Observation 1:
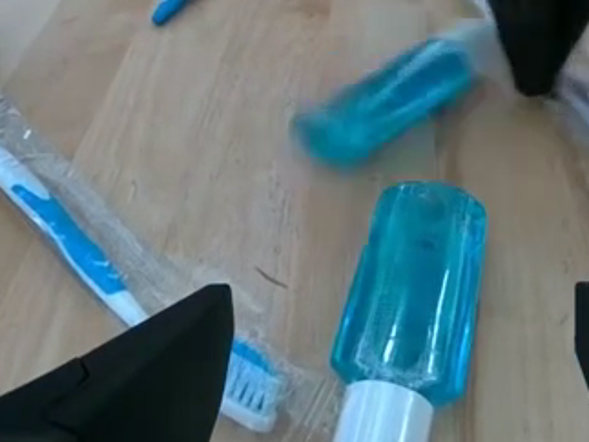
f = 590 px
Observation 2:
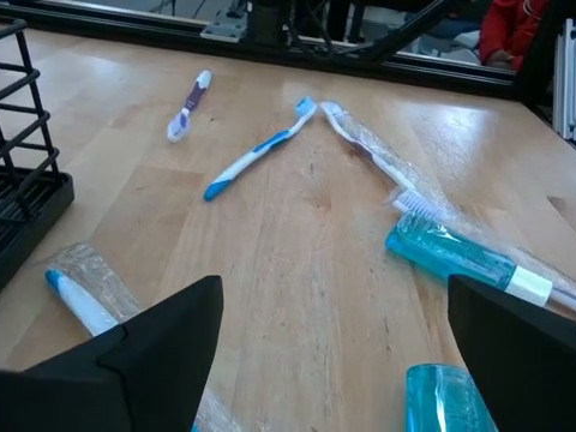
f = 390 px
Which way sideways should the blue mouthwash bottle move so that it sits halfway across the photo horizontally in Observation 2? left
